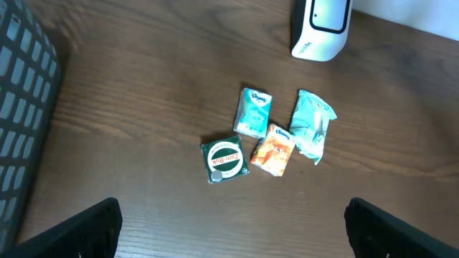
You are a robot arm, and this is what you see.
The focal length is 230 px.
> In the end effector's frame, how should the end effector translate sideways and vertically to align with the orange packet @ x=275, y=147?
Right 7.0cm and down 12.0cm
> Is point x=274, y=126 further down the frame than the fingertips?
No
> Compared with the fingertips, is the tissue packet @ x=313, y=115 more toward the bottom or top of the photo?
Top
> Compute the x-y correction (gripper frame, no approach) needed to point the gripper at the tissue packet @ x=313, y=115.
Right 13.9cm and down 8.1cm
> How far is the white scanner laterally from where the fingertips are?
Right 15.4cm
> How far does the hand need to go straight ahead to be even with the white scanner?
About 37.6cm
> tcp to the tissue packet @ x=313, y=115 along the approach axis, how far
About 29.9cm
